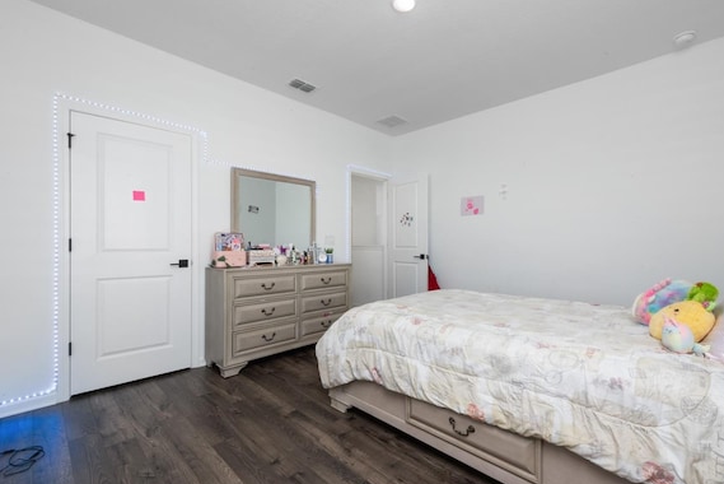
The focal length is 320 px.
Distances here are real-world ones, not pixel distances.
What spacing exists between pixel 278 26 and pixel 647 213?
3.36m

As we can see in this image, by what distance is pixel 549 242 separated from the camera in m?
3.22

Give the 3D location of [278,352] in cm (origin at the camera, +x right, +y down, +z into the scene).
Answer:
(-79, 104, 311)

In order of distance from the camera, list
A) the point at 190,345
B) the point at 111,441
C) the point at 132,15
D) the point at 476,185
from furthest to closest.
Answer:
the point at 476,185, the point at 190,345, the point at 132,15, the point at 111,441

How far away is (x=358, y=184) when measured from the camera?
5323 mm

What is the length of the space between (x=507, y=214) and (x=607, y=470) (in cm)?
276

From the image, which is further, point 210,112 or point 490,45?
point 210,112

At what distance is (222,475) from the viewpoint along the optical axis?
1610 millimetres

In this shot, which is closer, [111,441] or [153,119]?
[111,441]

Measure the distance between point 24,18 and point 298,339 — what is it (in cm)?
310

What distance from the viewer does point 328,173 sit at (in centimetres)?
401

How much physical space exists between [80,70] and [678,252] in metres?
4.82

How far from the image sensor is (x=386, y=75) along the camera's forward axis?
3046 millimetres

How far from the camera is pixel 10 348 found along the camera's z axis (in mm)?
2220

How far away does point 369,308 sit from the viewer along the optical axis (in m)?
2.10

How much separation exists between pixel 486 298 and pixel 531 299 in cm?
32

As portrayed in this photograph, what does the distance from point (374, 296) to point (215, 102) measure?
321cm

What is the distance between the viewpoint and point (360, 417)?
212cm

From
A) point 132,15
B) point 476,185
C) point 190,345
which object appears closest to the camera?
point 132,15

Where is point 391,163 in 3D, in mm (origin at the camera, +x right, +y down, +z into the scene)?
(448, -1166, 4777)

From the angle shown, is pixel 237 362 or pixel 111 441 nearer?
pixel 111 441

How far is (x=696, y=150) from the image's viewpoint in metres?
2.44

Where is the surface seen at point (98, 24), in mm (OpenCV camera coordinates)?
(-1956, -1620, 2497)
